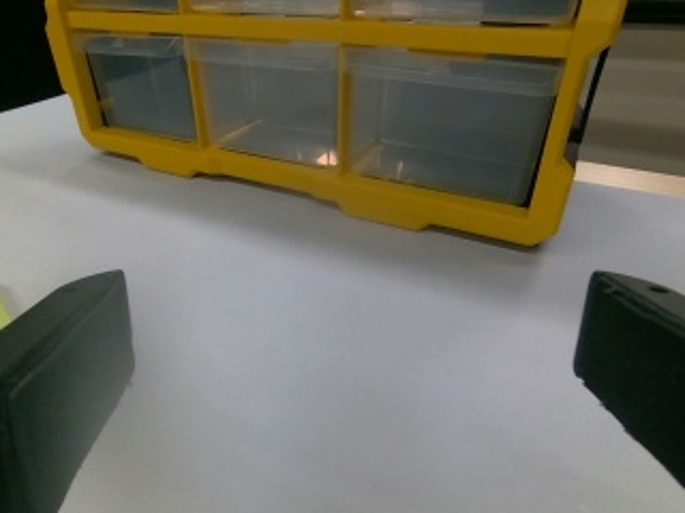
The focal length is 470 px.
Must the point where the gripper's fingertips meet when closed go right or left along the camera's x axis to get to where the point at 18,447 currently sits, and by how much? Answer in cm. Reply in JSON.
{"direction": "left", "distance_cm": 4.1}

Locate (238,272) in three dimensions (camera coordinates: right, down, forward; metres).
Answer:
(-0.059, 0.009, 0.262)

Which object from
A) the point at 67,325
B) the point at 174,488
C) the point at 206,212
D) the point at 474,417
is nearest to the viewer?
the point at 67,325

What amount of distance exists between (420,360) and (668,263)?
169 mm

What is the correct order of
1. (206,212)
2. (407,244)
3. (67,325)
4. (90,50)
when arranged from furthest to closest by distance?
(90,50), (206,212), (407,244), (67,325)

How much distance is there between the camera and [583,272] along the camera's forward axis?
26.7 centimetres

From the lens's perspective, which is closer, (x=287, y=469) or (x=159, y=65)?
(x=287, y=469)

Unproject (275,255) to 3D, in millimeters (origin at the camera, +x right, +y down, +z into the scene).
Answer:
(-41, -1, 278)

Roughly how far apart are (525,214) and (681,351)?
8.30 inches

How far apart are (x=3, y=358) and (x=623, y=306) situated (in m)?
0.095

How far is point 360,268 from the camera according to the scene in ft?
0.879

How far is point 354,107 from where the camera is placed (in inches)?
11.54

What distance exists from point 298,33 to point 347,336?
18.3 cm

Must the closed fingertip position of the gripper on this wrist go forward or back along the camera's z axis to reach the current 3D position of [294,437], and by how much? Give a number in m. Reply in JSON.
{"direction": "forward", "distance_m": 0.061}

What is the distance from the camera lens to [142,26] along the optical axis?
322 millimetres

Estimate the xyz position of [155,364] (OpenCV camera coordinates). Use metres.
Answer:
(-0.084, 0.048, 0.202)

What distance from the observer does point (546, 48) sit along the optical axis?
22.7 cm

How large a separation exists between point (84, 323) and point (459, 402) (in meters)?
0.155

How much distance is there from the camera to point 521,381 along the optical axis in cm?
20.0

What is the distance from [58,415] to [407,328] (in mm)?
178

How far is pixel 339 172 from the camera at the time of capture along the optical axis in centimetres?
31.4

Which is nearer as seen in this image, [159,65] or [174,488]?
[174,488]

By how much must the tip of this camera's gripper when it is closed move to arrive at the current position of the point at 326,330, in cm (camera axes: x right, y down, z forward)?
(-0.9, 2.9, 11.1)

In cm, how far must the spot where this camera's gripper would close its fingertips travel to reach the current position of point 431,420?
9.6

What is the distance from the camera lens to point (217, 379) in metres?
0.196

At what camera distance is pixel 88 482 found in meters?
0.155
